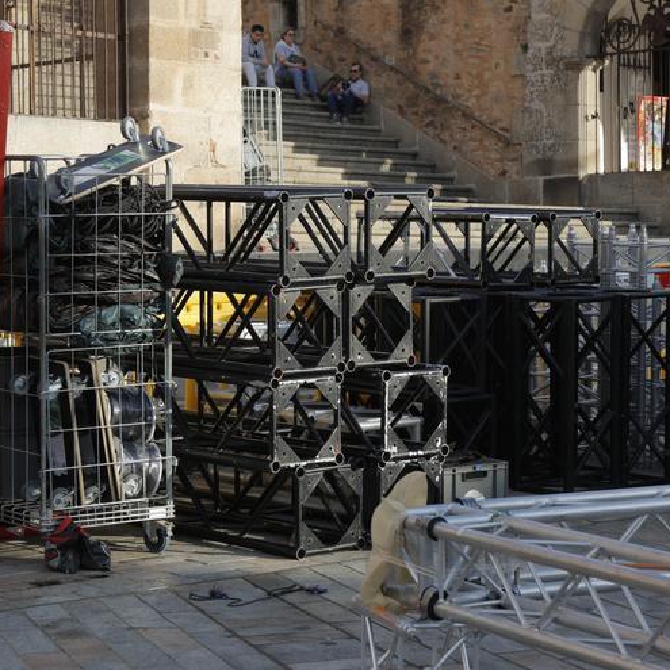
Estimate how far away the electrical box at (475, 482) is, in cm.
990.6
